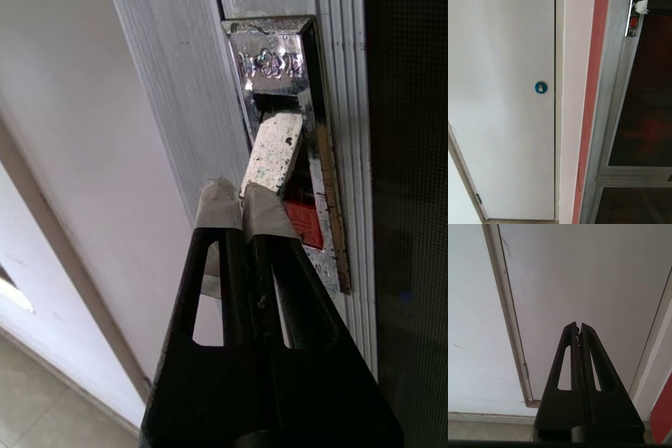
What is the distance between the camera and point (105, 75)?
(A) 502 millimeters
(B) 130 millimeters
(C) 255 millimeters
(A) 502 millimeters
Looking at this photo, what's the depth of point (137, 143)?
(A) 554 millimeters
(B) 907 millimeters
(A) 554 millimeters
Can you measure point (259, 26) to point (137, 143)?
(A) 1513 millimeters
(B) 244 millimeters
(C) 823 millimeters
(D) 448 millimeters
(D) 448 millimeters
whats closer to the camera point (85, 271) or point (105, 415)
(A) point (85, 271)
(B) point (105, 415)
(A) point (85, 271)
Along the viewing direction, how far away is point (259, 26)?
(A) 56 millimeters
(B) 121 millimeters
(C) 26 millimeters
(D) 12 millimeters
(B) 121 millimeters
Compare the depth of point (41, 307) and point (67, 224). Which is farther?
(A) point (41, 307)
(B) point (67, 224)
(A) point (41, 307)
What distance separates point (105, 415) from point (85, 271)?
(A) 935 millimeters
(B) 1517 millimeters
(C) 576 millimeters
(A) 935 millimeters
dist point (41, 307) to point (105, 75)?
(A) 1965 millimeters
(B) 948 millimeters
(B) 948 millimeters
